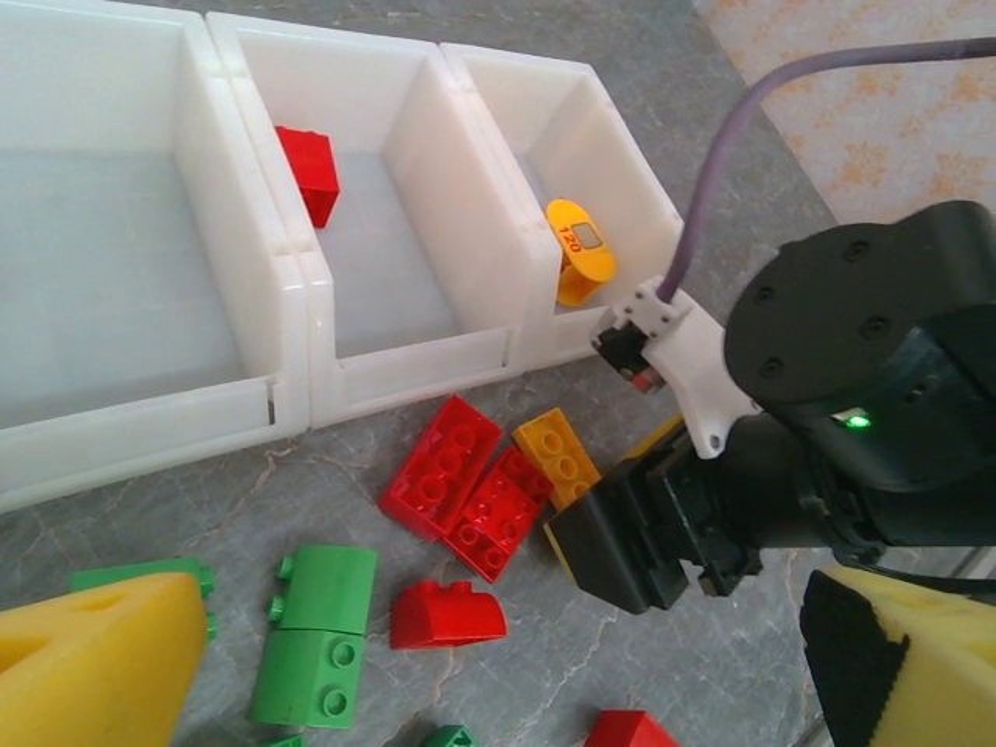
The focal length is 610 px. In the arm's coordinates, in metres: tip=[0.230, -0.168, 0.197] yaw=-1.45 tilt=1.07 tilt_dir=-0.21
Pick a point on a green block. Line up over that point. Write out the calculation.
Green block: pixel (308, 669)
Going straight down, the gripper lands at: (271, 677)
Gap right in the image ≈ 0.010 m
Gap up in the image ≈ 0.003 m
Image right, in the arm's axes = (cos(yaw), sin(yaw)) = (cos(-1.45), sin(-1.45)) = (0.121, -0.993)
Image up, in the arm's axes = (-sin(yaw), cos(yaw)) = (0.993, 0.121)
Move = gap right × image right + gap up × image up = 0.010 × (0.121, -0.993) + 0.003 × (0.993, 0.121) = (0.004, -0.010) m
Goal = tip + move = (0.230, -0.168) + (0.004, -0.010) = (0.234, -0.178) m
Length of the move = √(0.004² + (-0.010)²) = 0.011 m
Lined up to begin with (within 0.02 m)? 0.011 < 0.02, so yes
